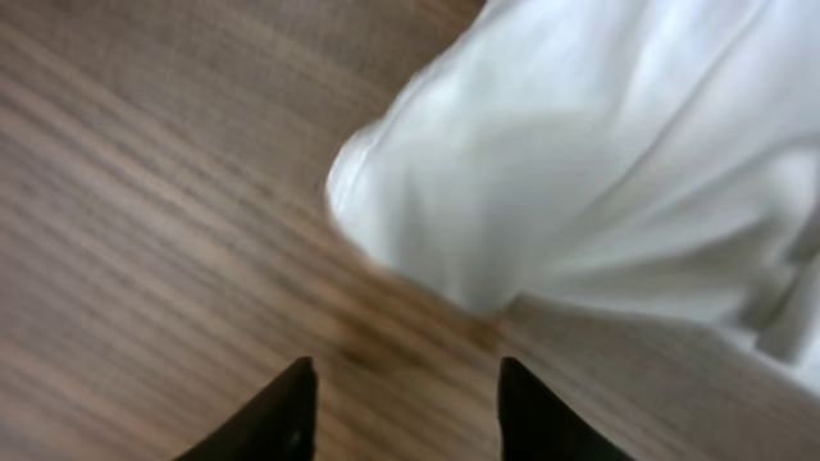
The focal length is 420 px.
which direction should the robot hand go, and how much, to face the white fabric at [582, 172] straight on
Roughly is fine. Don't use digits.
Four centimetres to the right and five centimetres up

How much distance separates the camera from the white fabric? Roughly is fine. Don't use digits.
Nine centimetres

